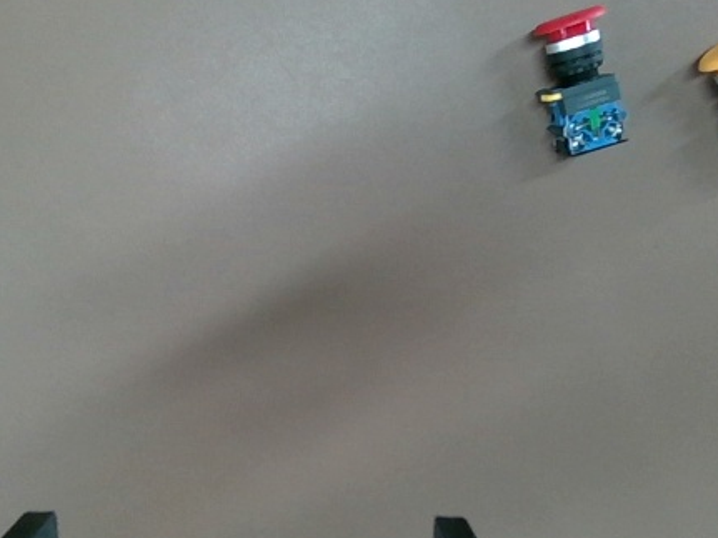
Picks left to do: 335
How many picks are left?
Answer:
There are 335 picks left to do.
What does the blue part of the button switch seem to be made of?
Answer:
It seems to be made of plastic.
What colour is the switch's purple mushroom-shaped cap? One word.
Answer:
Red
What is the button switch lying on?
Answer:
A plain greyish surface.
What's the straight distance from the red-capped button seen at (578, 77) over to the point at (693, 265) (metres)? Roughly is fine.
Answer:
Around 0.15 m, point to point.
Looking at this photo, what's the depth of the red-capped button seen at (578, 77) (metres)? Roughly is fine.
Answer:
Close to 0.39 m.
